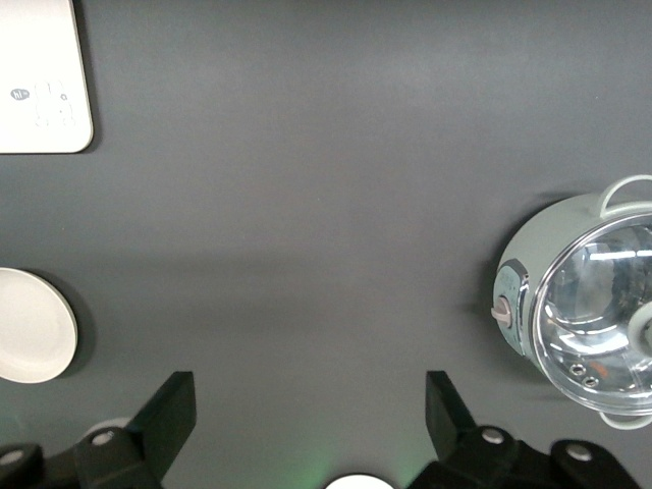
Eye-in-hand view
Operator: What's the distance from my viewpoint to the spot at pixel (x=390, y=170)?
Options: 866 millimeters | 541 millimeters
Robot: 541 millimeters
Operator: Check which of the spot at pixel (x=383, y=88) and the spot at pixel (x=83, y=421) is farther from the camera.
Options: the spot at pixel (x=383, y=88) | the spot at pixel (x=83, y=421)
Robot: the spot at pixel (x=83, y=421)
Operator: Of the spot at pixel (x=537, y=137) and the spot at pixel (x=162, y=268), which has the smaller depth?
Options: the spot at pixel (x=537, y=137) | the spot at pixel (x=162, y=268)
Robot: the spot at pixel (x=537, y=137)
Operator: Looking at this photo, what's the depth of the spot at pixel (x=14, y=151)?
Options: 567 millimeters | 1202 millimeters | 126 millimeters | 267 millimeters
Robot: 567 millimeters
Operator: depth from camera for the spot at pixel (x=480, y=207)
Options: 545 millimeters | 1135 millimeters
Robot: 545 millimeters
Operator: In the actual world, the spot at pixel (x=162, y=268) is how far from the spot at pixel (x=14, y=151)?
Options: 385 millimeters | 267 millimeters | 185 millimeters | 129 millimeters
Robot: 267 millimeters
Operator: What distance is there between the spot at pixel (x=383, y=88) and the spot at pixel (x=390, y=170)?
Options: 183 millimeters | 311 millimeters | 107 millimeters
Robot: 107 millimeters
